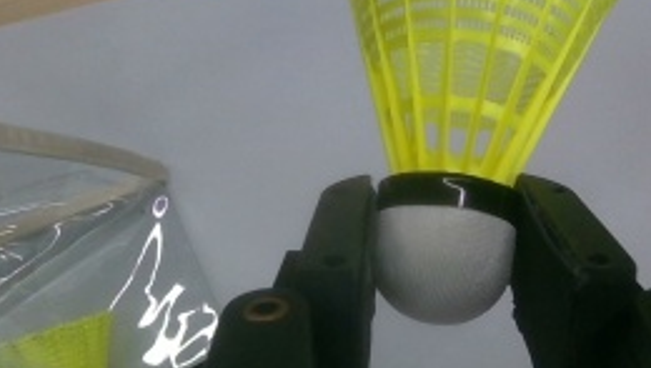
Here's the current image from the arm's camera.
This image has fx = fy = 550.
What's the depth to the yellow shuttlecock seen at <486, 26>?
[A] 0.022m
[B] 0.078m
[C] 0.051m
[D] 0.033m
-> B
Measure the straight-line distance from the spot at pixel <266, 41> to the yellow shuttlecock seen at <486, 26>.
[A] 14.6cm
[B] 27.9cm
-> B
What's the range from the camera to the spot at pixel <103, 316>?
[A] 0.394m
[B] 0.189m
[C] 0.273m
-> C
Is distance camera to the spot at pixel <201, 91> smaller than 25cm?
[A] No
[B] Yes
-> A
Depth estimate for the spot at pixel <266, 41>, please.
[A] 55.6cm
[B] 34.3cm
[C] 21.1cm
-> B
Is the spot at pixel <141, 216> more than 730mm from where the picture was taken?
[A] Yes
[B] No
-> B
